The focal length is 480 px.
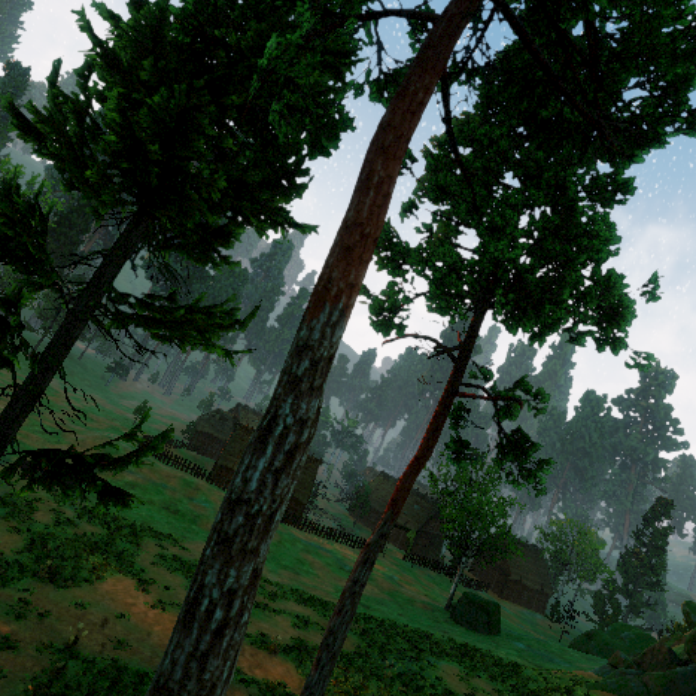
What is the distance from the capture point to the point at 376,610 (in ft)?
123

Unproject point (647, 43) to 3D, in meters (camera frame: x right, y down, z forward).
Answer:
(8.34, -8.47, 12.11)

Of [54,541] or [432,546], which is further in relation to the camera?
[432,546]

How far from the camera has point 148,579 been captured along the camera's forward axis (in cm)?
2733

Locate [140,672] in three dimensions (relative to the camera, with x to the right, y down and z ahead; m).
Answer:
(-7.19, 11.20, 18.31)

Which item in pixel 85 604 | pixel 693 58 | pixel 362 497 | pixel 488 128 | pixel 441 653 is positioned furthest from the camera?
pixel 362 497

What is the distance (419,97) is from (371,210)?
3106 millimetres

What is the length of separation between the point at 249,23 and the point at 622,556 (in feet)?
300

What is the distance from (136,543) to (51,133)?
2601 centimetres

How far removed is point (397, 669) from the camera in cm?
2662

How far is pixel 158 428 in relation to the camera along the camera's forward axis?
7352 centimetres

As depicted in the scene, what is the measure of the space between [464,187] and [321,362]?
13.9m

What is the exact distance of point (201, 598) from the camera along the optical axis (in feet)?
23.3

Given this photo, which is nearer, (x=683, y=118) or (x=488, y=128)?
(x=683, y=118)

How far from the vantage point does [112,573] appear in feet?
86.6

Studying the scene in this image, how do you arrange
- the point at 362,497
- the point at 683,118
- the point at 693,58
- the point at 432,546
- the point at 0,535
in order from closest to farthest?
1. the point at 693,58
2. the point at 683,118
3. the point at 0,535
4. the point at 432,546
5. the point at 362,497

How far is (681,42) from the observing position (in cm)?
991

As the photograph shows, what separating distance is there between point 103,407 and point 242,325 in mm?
61504

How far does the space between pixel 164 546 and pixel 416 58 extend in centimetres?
3291

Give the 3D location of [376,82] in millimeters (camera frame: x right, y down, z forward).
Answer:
(866, -8047, 13603)

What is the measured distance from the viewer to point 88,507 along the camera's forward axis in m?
33.4

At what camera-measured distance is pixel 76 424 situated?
55.4 metres

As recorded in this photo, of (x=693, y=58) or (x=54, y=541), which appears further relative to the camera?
(x=54, y=541)
